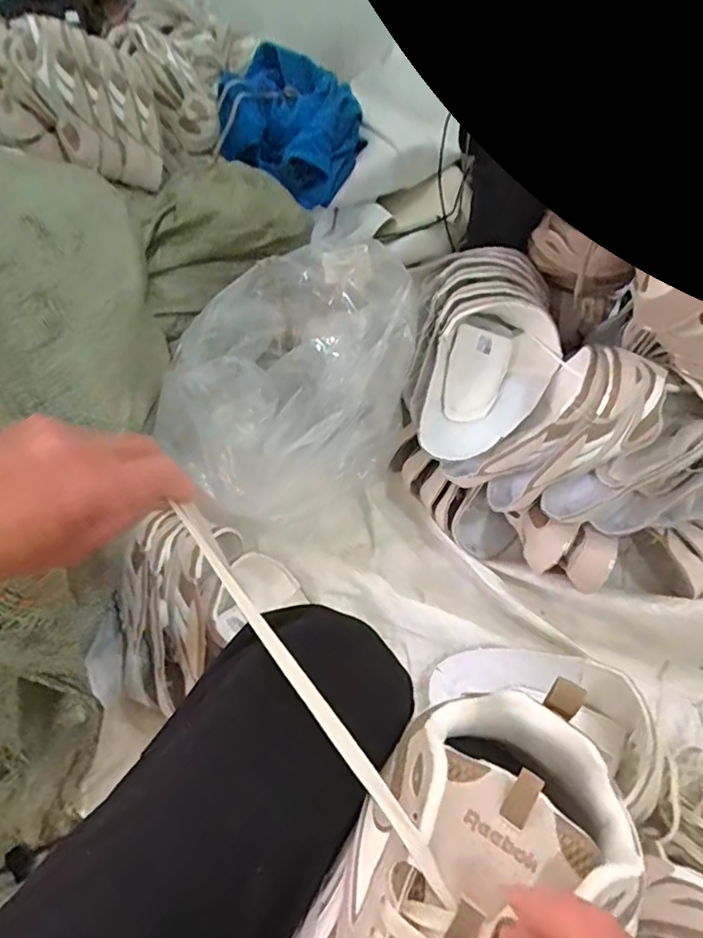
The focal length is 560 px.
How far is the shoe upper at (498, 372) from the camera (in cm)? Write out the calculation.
Endpoints: (531, 304), (436, 458)
Actual size ≈ 23.5 cm
Size in pixels = √((531 - 436)² + (458 - 304)²) = 181 px
Distance from the camera = focal length · actual size / size in pixels = 560 · 23.5 / 181 = 72.7 cm
